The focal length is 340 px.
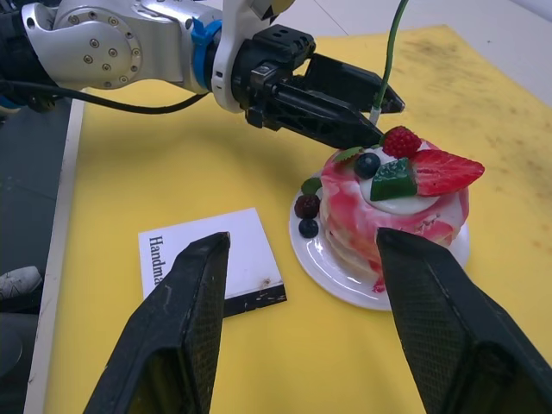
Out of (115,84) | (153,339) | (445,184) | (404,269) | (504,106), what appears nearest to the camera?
(153,339)

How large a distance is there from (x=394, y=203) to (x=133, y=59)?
8.07 inches

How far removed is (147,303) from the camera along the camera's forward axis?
0.065 m

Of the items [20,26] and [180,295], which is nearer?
[180,295]

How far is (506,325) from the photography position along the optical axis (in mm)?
59

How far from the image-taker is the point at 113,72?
0.790ft

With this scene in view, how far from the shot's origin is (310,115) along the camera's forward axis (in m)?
0.205

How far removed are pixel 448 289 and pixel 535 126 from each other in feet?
1.294

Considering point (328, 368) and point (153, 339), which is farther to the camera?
point (328, 368)

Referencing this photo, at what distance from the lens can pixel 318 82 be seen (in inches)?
9.82

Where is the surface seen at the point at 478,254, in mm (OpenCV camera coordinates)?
(149, 35, 244)

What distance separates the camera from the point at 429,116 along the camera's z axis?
0.359 m

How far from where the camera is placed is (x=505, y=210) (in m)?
0.275

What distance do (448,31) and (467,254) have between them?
0.423 metres

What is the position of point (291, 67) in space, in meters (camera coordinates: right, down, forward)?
(0.010, -0.091, 0.220)

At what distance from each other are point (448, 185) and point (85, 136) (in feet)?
1.014

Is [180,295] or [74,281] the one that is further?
[74,281]

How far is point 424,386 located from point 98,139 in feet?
1.074

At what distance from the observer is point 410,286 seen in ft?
0.258

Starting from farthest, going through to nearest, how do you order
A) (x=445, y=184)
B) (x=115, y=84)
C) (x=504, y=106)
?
(x=504, y=106), (x=115, y=84), (x=445, y=184)

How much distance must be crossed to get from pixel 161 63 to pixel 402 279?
0.237 metres

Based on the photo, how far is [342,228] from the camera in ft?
0.657

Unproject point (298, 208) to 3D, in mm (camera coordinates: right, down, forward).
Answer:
(17, 1, 245)
